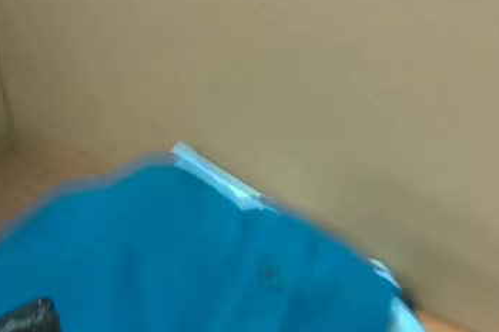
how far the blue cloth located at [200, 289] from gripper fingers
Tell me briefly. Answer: Close to 18.4 cm.
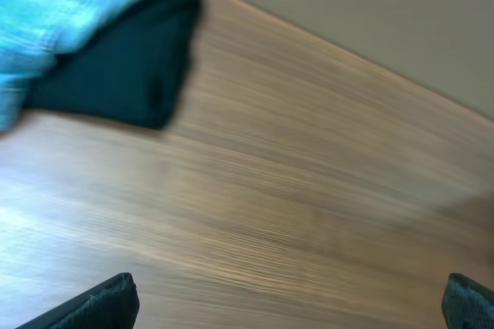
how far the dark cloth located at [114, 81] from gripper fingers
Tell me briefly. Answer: Close to 29.2 cm.
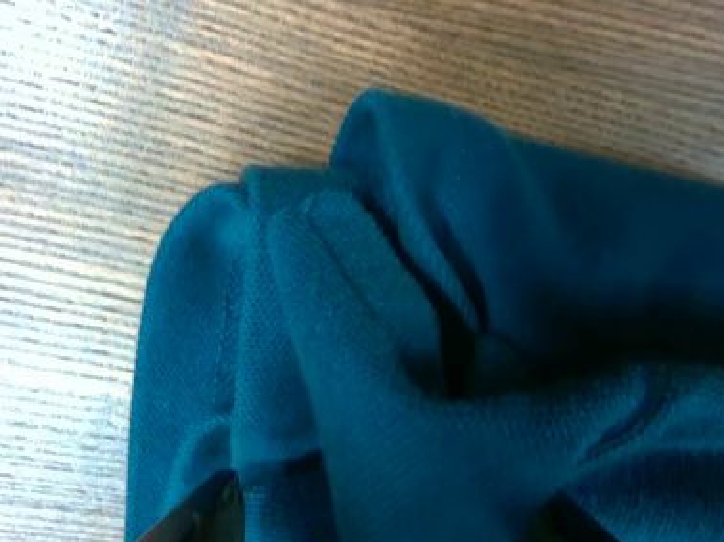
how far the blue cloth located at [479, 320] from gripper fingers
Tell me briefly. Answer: Close to 4.3 cm.
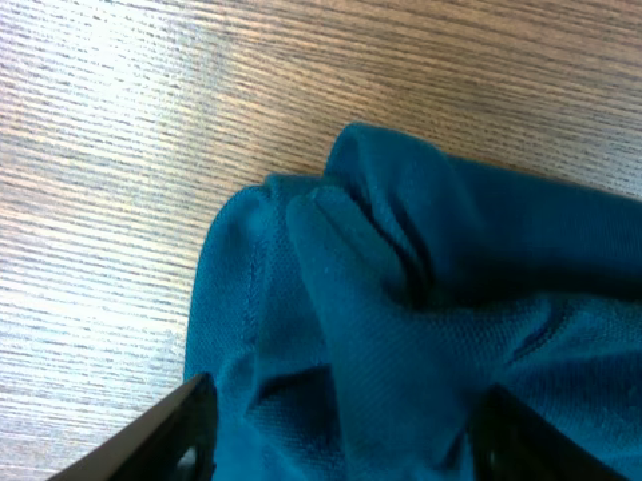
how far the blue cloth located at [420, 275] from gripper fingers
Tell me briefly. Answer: Close to 4.3 cm.
